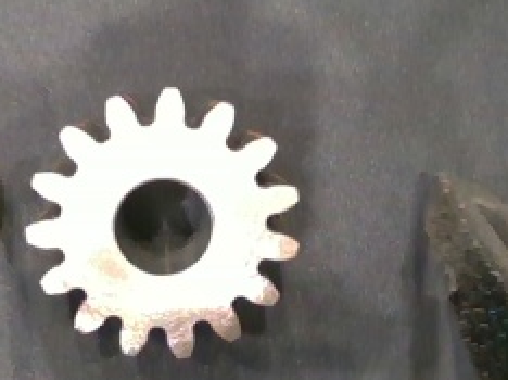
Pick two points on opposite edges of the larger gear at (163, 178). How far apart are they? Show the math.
True span ≈ 3.7 cm
Endpoints: (157, 328), (168, 89)
Span in the image = √((168 - 157)² + (328 - 89)²) = 239 px
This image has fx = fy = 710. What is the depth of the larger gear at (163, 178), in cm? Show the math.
Depth = focal length · true span / span in the image = 710 · 3.7 / 239 = 11.0 cm
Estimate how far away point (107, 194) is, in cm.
10.7
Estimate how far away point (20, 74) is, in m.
0.131
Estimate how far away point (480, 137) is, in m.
0.134
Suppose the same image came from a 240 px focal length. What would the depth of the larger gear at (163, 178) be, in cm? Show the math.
Depth = focal length · true span / span in the image = 240 · 3.7 / 239 = 3.7 cm
